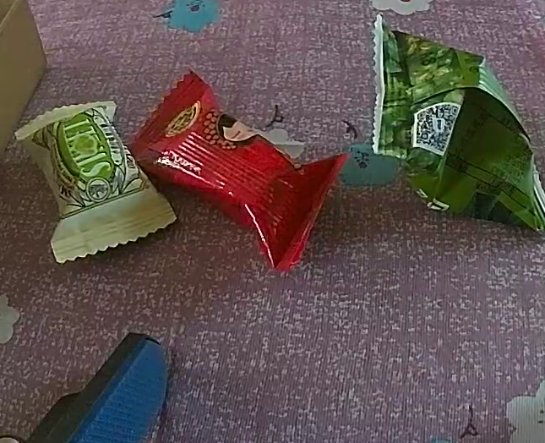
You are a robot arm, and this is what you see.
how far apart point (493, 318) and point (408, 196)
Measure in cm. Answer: About 4.2 centimeters.
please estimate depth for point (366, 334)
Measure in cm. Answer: About 12.0 centimeters.
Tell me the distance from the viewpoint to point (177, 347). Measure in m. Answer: About 0.124 meters.
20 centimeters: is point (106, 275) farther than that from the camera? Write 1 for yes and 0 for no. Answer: 0
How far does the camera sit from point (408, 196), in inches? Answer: About 5.5 inches.
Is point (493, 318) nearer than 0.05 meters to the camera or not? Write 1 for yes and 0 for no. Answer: 0
